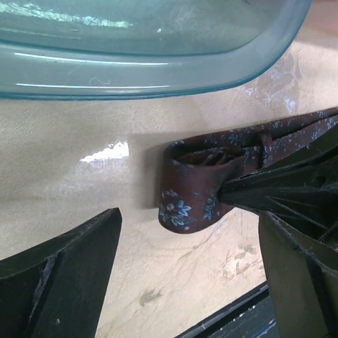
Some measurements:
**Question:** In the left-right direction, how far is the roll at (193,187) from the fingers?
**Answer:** 0.1cm to the right

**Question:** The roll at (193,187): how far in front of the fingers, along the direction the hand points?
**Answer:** 3.7cm

